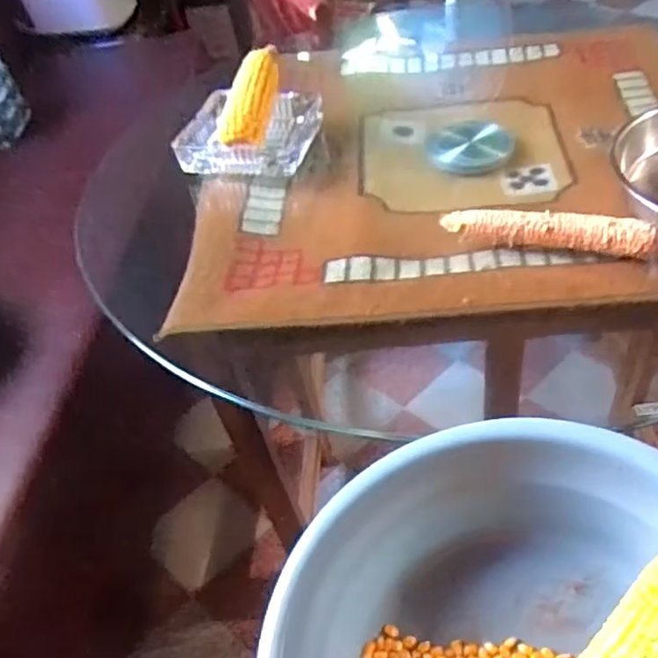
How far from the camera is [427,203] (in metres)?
0.755

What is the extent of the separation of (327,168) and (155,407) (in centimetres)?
51.0

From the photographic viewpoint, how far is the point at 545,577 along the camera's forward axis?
465 millimetres

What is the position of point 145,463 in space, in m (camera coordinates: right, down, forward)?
(-0.299, 0.232, 1.062)

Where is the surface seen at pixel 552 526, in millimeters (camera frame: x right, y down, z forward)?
(183, 162, 467)

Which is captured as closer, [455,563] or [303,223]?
[455,563]

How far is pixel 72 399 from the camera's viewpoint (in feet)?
3.029

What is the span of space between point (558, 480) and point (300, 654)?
227 mm

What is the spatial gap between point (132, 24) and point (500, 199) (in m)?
1.374

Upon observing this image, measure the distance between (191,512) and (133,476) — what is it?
0.149 meters

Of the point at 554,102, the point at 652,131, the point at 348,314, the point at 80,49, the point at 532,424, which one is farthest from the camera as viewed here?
the point at 80,49

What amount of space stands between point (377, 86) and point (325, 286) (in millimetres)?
431

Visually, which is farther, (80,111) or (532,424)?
(80,111)

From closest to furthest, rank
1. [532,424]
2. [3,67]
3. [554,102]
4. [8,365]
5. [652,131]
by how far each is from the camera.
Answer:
[532,424] → [652,131] → [554,102] → [8,365] → [3,67]

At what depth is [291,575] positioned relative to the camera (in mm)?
410

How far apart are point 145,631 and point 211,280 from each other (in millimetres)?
654

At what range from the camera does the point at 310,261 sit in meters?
0.694

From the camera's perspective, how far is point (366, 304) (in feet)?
2.014

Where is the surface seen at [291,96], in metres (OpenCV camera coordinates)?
(-0.039, -0.285, 0.877)

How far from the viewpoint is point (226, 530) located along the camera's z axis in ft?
3.829

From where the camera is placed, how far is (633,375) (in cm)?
105.6

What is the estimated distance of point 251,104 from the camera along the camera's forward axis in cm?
80.0
